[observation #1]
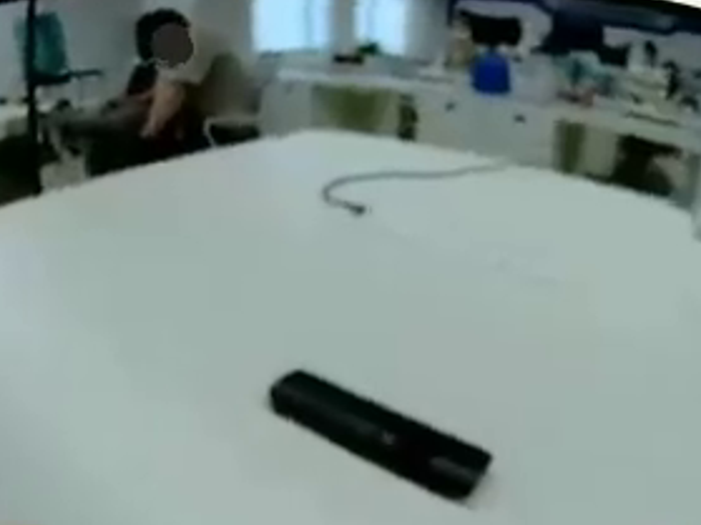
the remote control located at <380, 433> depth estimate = 0.3m
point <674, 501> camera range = 0.3m
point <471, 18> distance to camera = 5.0m
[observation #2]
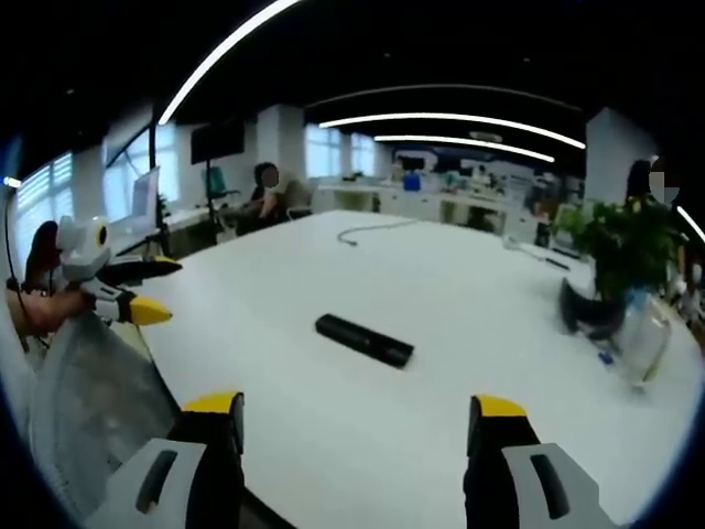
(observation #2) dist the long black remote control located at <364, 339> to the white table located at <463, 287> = 0.3m
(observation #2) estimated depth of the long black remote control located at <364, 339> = 0.3m
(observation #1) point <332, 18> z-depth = 4.9m
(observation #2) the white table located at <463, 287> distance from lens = 0.5m
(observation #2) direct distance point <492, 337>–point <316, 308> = 0.3m
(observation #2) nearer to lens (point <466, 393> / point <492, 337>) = point <466, 393>
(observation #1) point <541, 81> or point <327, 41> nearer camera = point <541, 81>
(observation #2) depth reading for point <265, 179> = 2.1m
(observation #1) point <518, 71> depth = 3.2m
